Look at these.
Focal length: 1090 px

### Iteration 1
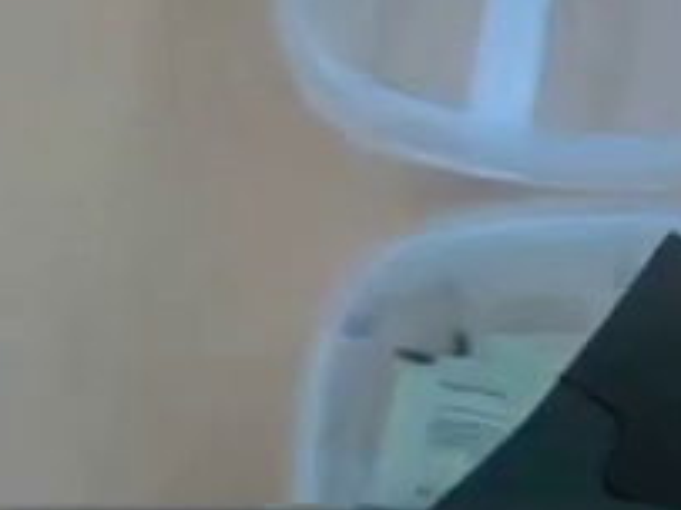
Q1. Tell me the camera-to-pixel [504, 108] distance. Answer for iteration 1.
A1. 0.216 m


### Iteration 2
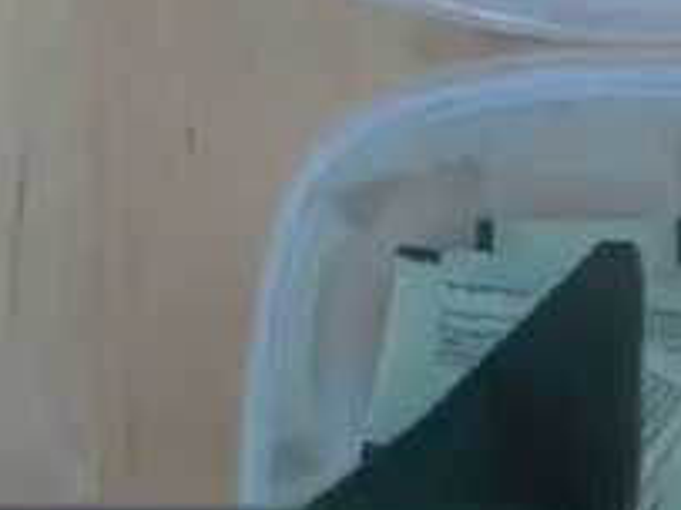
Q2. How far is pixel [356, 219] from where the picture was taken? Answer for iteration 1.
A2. 0.212 m


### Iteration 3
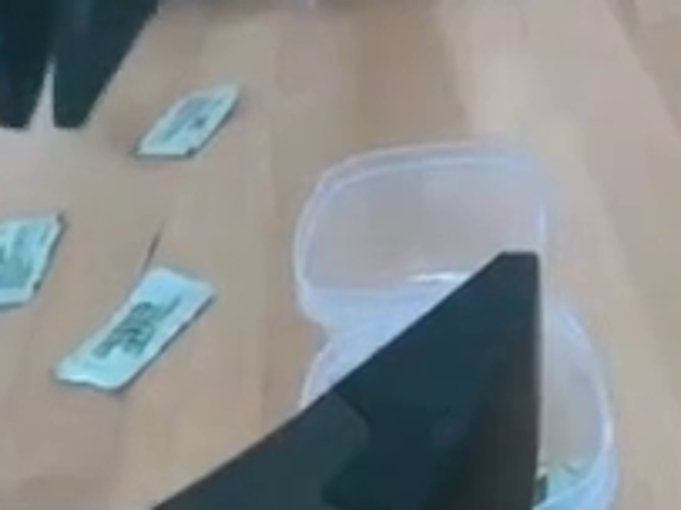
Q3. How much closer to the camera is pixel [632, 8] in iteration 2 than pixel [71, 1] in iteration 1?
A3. 0.050 m


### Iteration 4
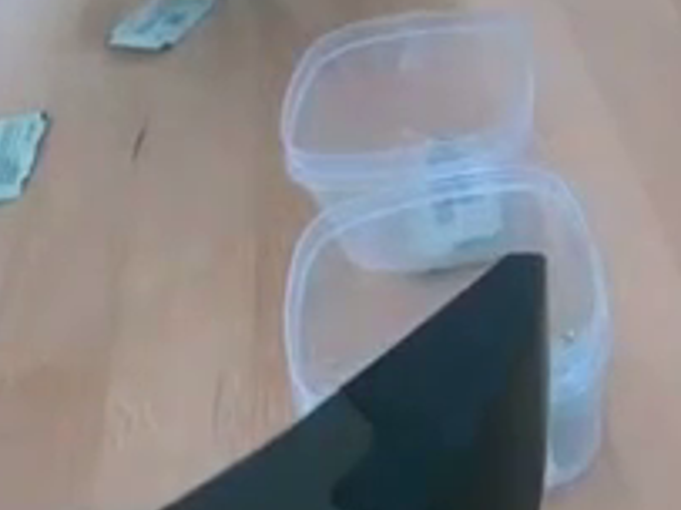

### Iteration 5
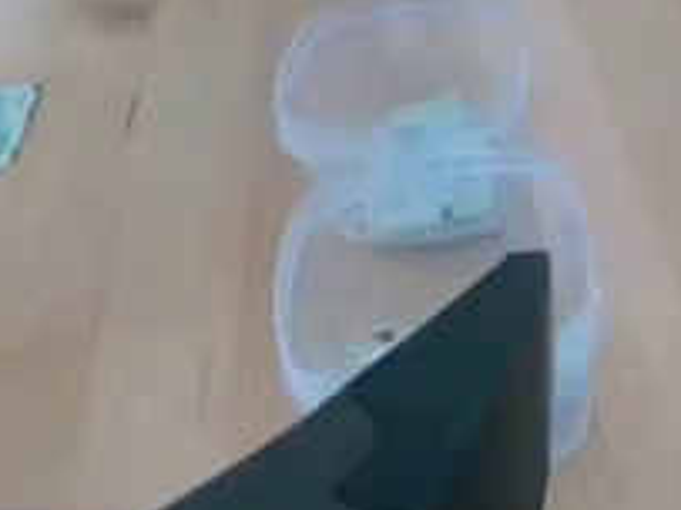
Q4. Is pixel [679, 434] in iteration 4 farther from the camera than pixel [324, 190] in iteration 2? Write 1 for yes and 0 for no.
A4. 1

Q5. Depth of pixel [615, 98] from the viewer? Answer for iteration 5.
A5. 0.422 m

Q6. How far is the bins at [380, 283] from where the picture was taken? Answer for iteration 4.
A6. 0.386 m

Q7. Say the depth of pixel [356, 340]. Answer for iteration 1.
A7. 0.206 m

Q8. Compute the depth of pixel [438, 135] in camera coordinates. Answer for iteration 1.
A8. 0.214 m

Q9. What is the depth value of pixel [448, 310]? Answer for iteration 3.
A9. 0.090 m

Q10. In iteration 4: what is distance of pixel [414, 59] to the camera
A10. 0.402 m

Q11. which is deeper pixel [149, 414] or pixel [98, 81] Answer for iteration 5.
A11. pixel [98, 81]

